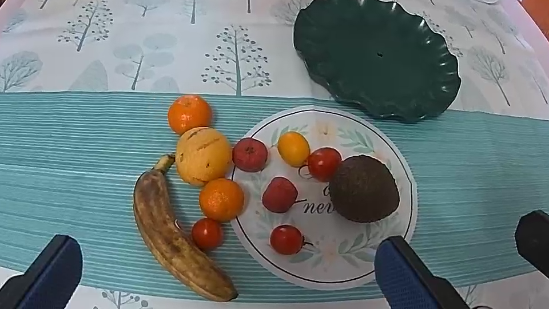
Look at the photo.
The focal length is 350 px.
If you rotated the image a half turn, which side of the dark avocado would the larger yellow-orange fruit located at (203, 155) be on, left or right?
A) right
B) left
A
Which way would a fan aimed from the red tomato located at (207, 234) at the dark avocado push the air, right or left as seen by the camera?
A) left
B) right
B
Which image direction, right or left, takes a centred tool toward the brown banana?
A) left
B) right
A
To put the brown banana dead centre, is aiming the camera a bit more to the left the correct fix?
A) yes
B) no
A
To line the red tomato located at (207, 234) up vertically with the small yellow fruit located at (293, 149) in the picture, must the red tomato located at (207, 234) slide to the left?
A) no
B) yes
A
